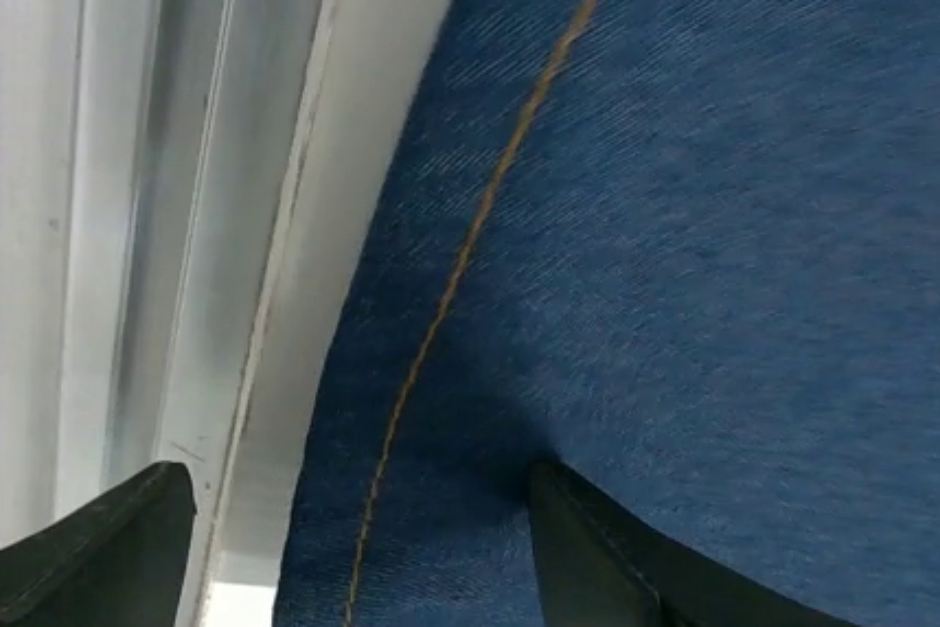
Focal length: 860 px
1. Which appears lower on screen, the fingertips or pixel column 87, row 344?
the fingertips
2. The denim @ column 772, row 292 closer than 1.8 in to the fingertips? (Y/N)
N
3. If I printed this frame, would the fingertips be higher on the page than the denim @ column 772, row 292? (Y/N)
N
